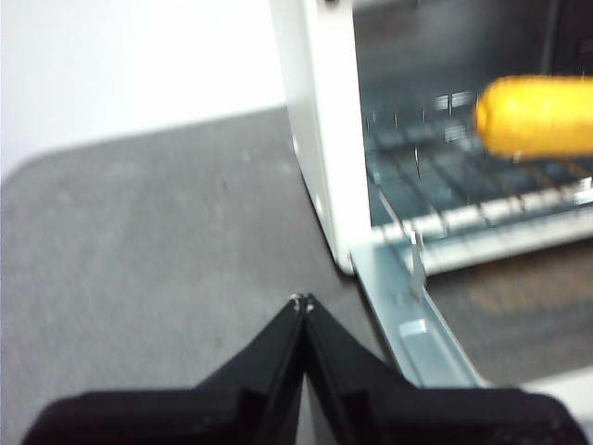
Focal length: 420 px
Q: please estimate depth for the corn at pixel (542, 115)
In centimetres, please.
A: 25.2 cm
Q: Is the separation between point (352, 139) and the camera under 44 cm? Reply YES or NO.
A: YES
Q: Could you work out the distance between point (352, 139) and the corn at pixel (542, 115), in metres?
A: 0.115 m
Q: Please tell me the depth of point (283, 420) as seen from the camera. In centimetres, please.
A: 8.8 cm
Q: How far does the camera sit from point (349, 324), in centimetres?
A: 28.4 cm
